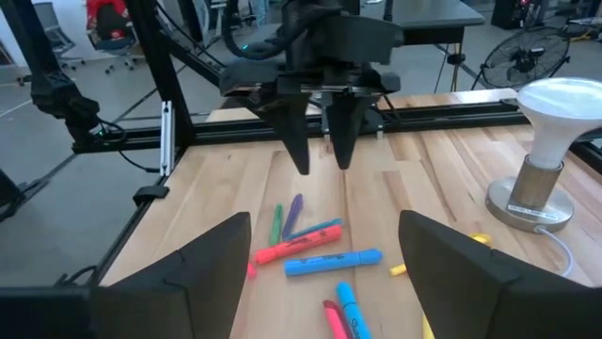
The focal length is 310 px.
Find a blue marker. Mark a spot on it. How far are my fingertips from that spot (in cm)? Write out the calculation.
Where the fingertips would meet: at (327, 223), depth: about 10.9 cm
Blue marker: at (326, 263), depth: about 37.1 cm
Forward = object depth - fingertip depth = 37.1 - 10.9 = 26.2 cm
Right of the fingertips: about 2.4 cm
Down from the fingertips: about 9.3 cm
Straight-line distance = sqrt(forward^2 + right^2 + down^2) = sqrt(26.2^2 + 2.4^2 + 9.3^2) = 27.9 cm
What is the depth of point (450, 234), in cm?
8.5
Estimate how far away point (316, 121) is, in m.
0.669
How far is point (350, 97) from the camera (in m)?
0.304
